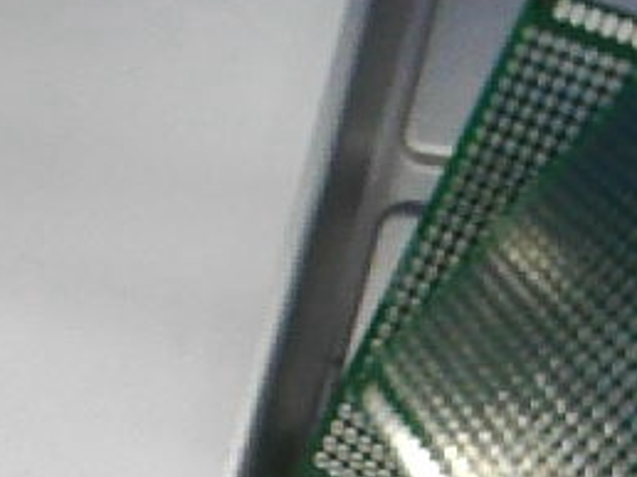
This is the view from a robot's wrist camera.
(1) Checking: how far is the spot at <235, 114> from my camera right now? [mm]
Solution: About 202 millimeters from the camera.
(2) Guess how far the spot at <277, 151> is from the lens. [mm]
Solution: Maybe 196 millimeters.
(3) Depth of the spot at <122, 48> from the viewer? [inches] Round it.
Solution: Around 9 inches.
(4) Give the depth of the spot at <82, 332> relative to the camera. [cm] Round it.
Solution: The camera is 21 centimeters from the spot at <82, 332>.
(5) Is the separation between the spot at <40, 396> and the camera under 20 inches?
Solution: Yes
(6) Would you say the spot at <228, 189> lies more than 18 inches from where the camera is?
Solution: No
